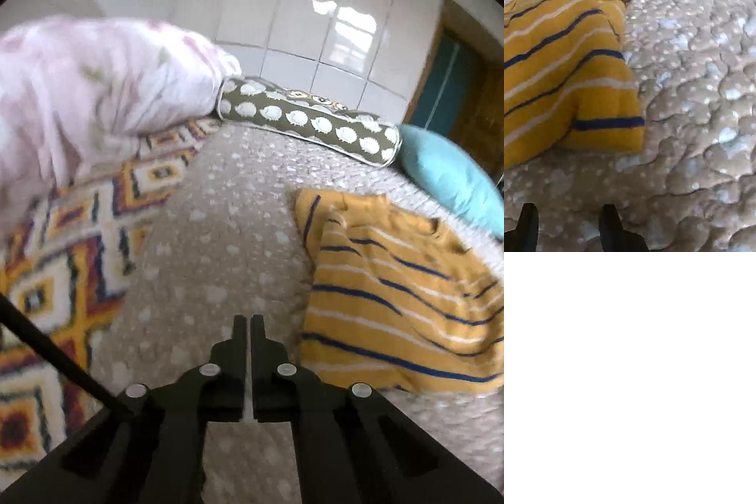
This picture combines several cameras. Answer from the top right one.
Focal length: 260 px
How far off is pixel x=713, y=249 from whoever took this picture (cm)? Roughly 9.8 cm.
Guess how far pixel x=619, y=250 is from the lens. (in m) I'd estimate 0.081 m.
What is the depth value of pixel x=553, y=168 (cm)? Maybe 14.4 cm.
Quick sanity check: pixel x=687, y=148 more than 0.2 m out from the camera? no
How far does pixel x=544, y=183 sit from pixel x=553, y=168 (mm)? Looks like 10 mm.
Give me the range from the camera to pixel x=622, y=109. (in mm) It's 136 mm away.
